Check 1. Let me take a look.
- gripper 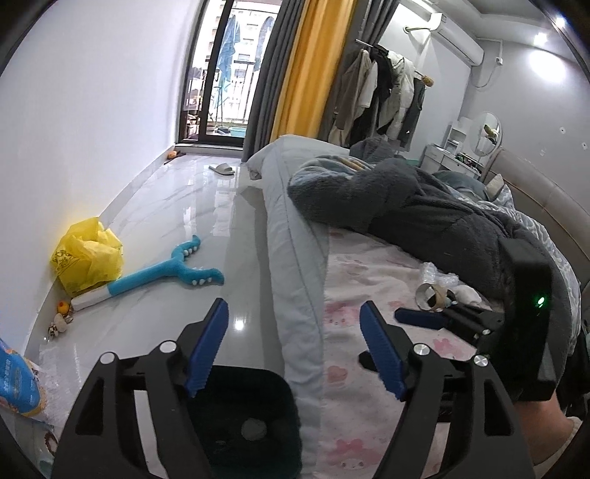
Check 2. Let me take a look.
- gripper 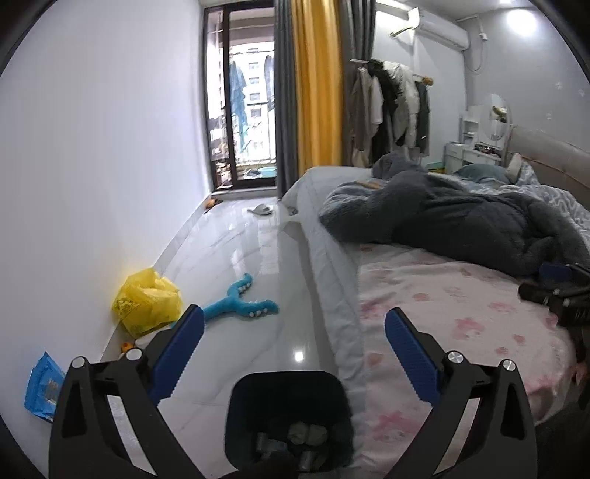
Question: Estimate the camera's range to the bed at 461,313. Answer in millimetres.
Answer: 286 mm

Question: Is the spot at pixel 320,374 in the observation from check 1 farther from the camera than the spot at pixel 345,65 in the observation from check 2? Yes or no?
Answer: no

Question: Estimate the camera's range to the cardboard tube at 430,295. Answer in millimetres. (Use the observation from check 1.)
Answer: 310 mm

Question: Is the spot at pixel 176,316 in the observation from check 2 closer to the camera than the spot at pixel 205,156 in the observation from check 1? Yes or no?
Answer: yes

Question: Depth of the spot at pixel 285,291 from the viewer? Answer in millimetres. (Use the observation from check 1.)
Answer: 471 mm

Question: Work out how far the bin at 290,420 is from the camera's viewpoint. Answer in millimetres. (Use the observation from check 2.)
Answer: 477 mm

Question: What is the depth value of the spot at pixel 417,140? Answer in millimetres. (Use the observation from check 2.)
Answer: 1790 mm

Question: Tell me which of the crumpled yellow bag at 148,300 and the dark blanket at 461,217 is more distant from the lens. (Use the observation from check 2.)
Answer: the crumpled yellow bag

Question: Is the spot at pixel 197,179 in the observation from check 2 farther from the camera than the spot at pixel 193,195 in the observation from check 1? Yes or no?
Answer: yes

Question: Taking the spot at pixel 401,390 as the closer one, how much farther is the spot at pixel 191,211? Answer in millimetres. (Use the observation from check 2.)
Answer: 1476 mm

